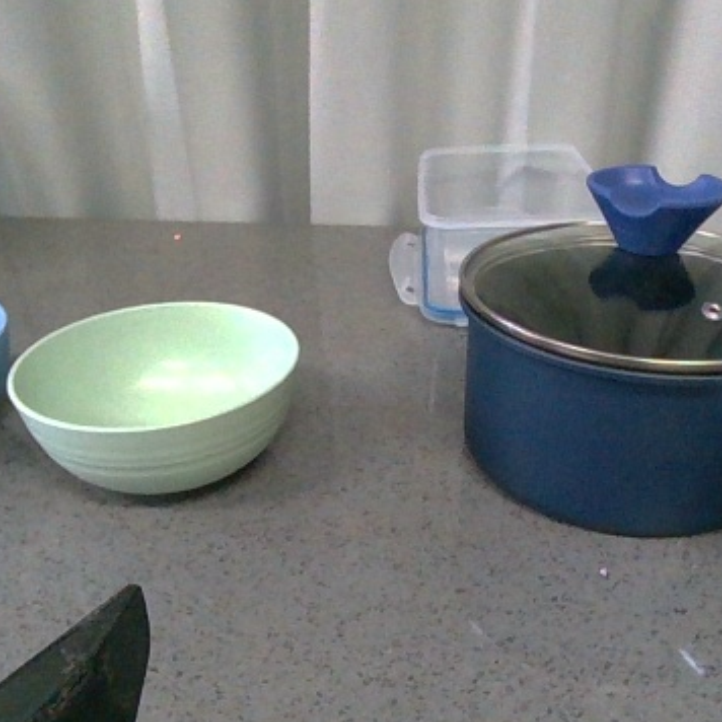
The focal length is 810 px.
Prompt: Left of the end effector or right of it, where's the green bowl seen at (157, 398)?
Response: left

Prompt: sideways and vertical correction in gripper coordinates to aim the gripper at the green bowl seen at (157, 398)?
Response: left: 13.7 centimeters, then down: 13.2 centimeters

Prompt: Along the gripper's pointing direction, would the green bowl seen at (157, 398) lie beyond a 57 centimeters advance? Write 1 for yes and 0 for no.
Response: 0

